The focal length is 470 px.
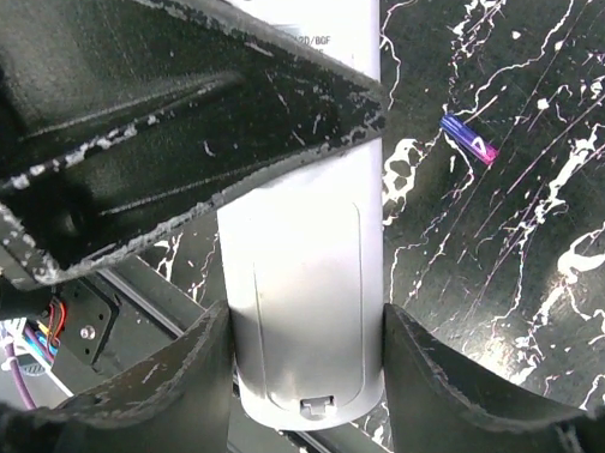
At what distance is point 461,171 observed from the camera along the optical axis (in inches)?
12.38

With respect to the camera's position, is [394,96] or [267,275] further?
[394,96]

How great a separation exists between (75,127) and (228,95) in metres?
0.030

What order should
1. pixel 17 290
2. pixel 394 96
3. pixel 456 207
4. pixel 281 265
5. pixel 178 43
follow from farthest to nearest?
pixel 17 290 → pixel 394 96 → pixel 456 207 → pixel 281 265 → pixel 178 43

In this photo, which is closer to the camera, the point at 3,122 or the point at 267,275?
the point at 3,122

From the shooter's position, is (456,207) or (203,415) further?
(456,207)

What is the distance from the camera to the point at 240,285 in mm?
122

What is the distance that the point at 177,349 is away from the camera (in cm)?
10.3

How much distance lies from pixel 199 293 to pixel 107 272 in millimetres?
115

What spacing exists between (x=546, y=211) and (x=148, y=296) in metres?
0.341

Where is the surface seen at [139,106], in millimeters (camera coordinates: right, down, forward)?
(-31, -23, 92)

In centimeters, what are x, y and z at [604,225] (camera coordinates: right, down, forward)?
(18.2, 0.0, 27.5)

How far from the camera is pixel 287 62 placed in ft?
0.309

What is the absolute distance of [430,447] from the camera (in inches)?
3.25

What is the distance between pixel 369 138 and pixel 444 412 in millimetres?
62

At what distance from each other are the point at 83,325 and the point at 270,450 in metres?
0.226

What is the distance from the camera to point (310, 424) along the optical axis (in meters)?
0.133

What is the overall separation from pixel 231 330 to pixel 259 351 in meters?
0.010

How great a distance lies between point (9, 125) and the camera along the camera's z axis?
9.0 cm

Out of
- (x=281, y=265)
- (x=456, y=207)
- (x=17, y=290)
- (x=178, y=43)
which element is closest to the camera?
(x=178, y=43)

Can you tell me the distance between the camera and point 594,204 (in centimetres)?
27.8

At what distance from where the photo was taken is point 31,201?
0.091 meters

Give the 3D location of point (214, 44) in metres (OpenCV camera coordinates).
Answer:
(-0.016, -0.034, 0.089)
